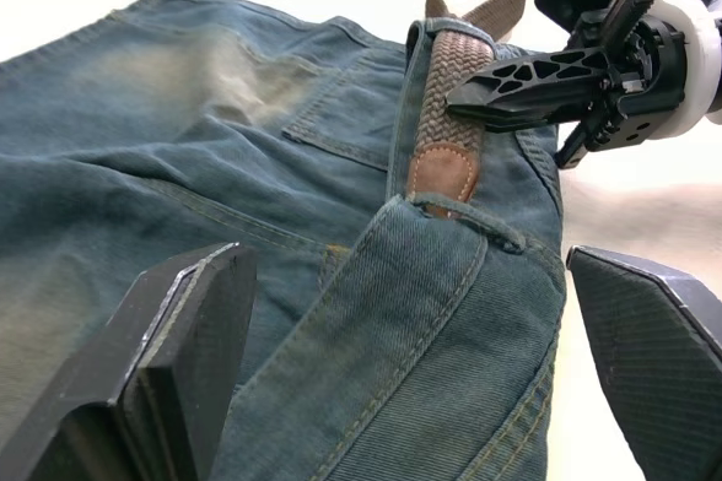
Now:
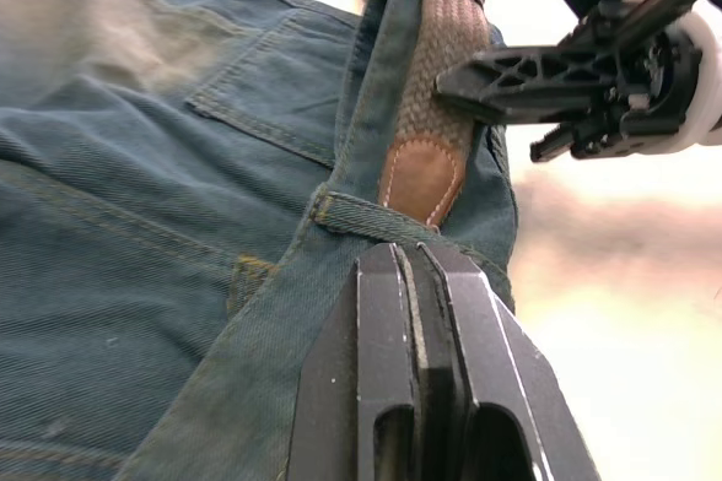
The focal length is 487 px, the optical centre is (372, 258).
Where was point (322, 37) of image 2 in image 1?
[391, 70]
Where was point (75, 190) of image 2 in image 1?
[206, 199]
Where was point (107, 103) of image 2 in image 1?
[226, 134]
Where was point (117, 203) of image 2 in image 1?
[235, 207]
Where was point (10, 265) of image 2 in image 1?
[165, 253]
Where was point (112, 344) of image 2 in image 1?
hidden
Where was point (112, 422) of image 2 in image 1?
[238, 360]
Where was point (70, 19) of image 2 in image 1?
[194, 74]
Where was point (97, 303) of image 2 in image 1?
hidden
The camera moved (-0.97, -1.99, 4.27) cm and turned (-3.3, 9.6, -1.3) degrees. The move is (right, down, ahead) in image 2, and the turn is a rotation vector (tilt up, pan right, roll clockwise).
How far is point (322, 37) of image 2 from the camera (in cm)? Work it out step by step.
Match in image 1: (391, 70)
Lens distortion: small
Without the rotation = (391, 70) rotated by (3.3, -9.6, 1.3) degrees = (313, 35)
Shift in x = 313 - 322 = -9 px, too small to triangulate
Depth ≈ 31.9 cm
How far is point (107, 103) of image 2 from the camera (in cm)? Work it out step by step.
Match in image 1: (226, 134)
Lens distortion: small
Without the rotation = (226, 134) rotated by (3.3, -9.6, 1.3) degrees = (131, 89)
Shift in x = 131 - 107 = 24 px
Pixels from centre = 131 - 372 = -241 px
Depth = (focal length * move right - pixels from centre * move ahead) / shift = (487 * (-0.97) - (-241) * 4.27) / 24 = (-472.39 - (-1029.07)) / 24 = 556.68 / 24 = 23.2 cm
